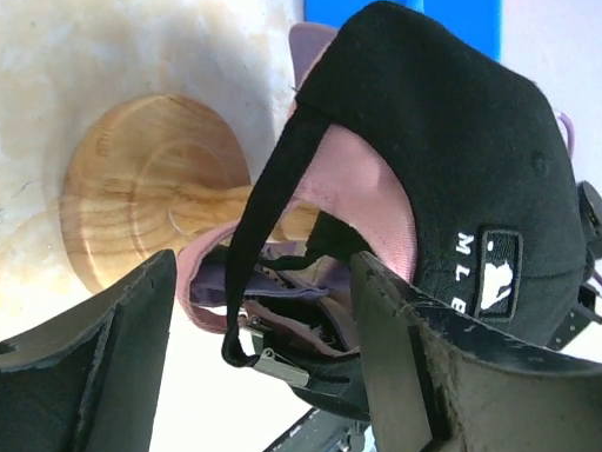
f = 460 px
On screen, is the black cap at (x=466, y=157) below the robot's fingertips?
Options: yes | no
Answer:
no
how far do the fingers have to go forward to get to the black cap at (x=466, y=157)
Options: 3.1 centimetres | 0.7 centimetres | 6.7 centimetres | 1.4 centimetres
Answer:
3.1 centimetres
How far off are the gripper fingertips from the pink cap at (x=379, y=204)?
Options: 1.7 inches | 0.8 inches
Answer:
1.7 inches
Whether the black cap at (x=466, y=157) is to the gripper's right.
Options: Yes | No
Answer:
Yes
